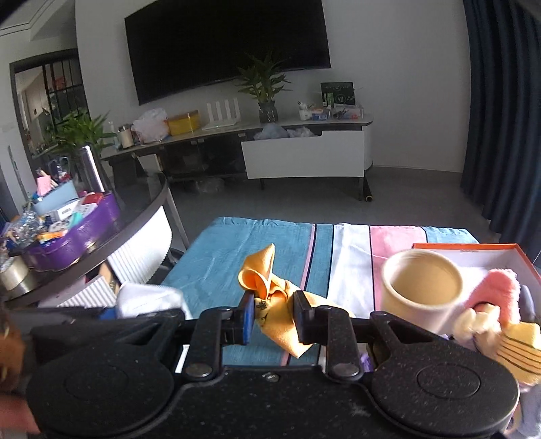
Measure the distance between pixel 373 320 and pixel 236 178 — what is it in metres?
1.73

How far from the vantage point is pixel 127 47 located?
1.26 metres

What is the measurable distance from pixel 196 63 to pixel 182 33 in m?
0.26

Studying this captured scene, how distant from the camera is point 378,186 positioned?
141.5 centimetres

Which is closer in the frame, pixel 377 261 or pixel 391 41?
pixel 377 261

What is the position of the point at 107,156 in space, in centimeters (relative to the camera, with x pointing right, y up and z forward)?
(-121.4, 59.0, 150.1)

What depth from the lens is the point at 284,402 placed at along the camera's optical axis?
46mm

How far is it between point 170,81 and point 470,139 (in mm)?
1926

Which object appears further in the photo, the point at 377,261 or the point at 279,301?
the point at 377,261

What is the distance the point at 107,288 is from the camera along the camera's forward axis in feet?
1.54

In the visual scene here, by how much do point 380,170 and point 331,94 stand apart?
0.58m

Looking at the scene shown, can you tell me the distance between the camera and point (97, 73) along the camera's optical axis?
142.3 cm

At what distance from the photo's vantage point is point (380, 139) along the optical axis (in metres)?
1.39

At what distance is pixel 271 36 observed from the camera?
3.596 feet

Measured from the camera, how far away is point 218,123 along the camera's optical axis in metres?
1.45

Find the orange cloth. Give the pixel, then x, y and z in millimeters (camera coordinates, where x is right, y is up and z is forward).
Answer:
(270,297), at (-1, -33, 135)

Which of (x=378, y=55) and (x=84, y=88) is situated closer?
(x=378, y=55)

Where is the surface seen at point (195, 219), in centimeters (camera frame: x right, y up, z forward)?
(-43.6, 10.0, 138.2)
